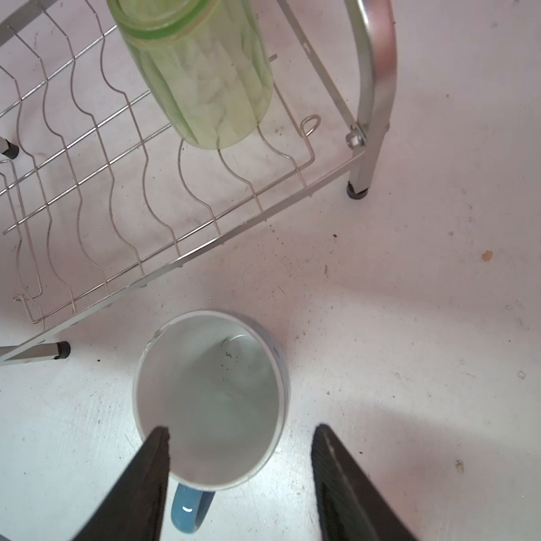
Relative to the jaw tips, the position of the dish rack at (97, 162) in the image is higher.
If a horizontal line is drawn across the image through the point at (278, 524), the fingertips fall above it.
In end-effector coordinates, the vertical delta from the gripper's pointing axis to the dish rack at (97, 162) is 3.9 centimeters up.
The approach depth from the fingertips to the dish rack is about 27.0 centimeters.
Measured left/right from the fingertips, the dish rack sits 14.0 centimeters to the left.
